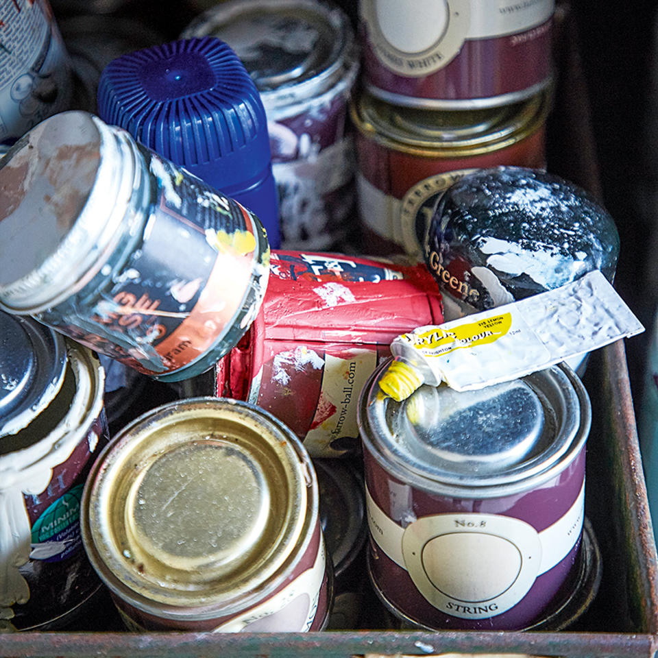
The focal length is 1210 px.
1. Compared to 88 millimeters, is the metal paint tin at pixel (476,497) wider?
no
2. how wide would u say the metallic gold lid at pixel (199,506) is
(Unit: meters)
0.060 meters
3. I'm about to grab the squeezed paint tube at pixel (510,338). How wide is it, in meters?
0.019 meters
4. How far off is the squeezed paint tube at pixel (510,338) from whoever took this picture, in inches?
12.6 inches
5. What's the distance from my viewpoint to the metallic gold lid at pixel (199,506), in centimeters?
30.7 centimeters
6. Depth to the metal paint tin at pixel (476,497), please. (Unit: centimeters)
29.1 centimeters
